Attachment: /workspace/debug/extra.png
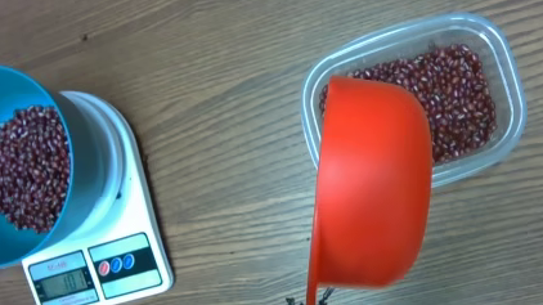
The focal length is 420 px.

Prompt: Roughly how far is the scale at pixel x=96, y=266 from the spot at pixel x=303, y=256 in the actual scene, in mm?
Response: 207 mm

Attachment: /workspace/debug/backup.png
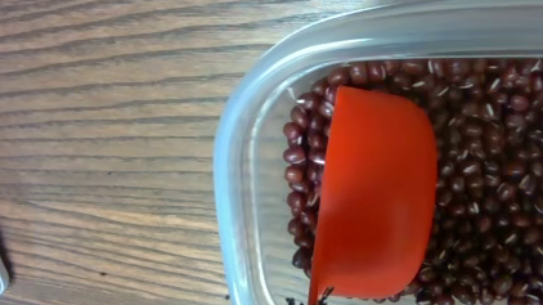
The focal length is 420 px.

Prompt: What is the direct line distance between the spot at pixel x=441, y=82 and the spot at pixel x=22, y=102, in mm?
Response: 202 mm

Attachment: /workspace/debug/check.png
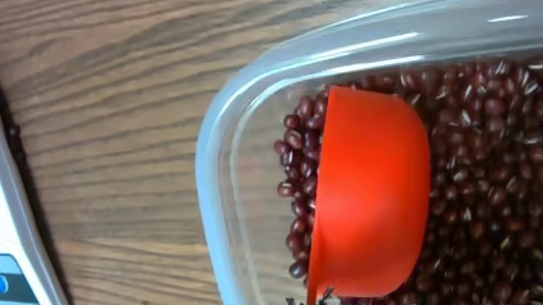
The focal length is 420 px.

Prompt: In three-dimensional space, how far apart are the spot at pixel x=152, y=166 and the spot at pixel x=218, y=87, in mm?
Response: 63 mm

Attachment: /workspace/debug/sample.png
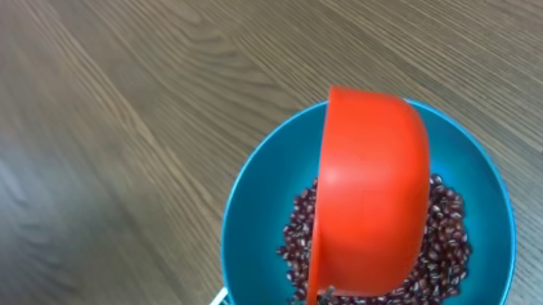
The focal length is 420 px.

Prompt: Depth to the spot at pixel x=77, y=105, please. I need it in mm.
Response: 513 mm

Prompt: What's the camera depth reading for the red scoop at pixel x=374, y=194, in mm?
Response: 96 mm

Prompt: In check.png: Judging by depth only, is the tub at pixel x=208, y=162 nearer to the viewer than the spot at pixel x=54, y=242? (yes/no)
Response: yes

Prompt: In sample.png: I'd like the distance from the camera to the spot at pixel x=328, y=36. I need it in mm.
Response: 397 mm

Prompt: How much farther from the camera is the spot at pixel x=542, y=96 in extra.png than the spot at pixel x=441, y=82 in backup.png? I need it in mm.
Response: 203 mm

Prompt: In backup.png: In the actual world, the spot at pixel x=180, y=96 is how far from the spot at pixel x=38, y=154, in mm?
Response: 93 mm

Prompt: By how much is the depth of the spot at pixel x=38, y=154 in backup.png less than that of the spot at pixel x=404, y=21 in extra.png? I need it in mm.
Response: 144 mm

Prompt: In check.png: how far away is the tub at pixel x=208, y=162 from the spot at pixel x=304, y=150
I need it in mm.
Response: 46 mm

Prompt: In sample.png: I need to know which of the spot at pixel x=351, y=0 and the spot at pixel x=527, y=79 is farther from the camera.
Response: the spot at pixel x=351, y=0

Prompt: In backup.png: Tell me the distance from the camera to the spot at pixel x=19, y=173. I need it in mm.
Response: 242 mm

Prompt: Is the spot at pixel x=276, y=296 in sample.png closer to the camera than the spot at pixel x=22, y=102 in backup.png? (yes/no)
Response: no

